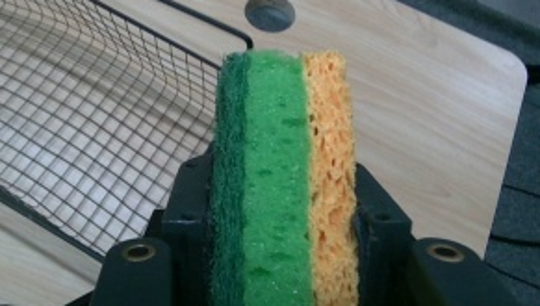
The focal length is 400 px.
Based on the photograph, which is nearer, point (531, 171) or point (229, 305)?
point (229, 305)

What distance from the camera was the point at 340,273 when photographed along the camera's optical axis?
0.072 meters

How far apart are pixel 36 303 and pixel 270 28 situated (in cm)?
30.2

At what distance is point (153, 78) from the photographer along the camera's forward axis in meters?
0.341

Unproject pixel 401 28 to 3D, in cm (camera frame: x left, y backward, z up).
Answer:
(-12.9, -41.2, 12.3)

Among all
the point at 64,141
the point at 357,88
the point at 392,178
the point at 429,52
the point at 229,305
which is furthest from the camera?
the point at 429,52

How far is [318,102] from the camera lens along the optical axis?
81 millimetres

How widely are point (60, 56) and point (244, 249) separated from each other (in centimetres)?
33.5

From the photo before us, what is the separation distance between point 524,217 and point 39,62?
1128mm

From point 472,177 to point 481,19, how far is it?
3.745 ft

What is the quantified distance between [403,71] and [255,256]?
1.171 ft

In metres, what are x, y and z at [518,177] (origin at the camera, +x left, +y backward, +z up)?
(-0.644, -1.103, -0.063)

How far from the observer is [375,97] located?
37.2 cm

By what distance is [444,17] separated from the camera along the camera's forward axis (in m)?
1.288

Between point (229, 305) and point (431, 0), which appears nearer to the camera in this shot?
point (229, 305)

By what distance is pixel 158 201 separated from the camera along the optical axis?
0.298m

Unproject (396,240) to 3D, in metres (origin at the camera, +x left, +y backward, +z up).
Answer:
(-0.023, -0.077, -0.016)

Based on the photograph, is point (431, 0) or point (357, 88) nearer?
point (357, 88)

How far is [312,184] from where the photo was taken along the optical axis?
75mm

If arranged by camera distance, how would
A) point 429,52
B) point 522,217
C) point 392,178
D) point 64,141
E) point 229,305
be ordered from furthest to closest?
point 522,217, point 429,52, point 392,178, point 64,141, point 229,305

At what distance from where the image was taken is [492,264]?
1000mm

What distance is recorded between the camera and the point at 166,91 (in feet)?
1.107

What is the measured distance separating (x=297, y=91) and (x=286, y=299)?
0.039 metres
